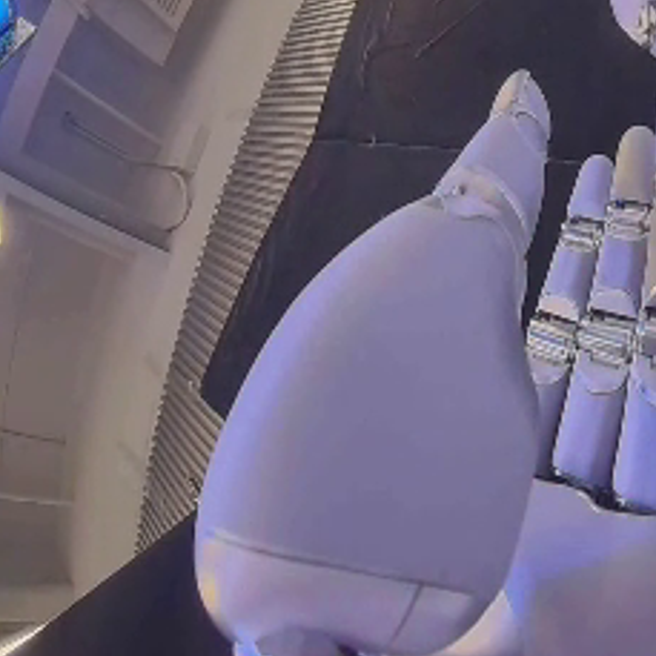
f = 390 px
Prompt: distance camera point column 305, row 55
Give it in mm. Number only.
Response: 1471

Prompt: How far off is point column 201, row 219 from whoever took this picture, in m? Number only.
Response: 1.793

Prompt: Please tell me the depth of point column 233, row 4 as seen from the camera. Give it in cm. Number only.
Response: 186.3

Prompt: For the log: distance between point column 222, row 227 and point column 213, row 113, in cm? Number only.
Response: 57.6

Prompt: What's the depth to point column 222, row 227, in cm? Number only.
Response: 166.3

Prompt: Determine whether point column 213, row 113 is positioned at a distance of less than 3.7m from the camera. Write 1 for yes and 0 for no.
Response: 1

